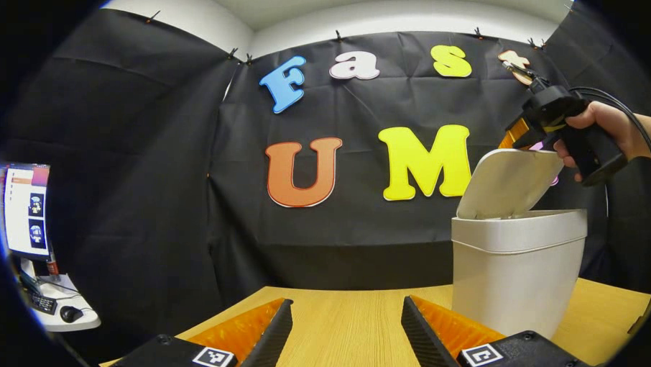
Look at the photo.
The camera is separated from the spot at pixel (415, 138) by 824 millimeters.
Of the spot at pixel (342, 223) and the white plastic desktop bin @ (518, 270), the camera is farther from the spot at pixel (342, 223).
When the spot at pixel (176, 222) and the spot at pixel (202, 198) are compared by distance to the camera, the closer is the spot at pixel (176, 222).
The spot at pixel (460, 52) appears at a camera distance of 843 millimeters.
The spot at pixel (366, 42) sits 961 millimeters from the camera.
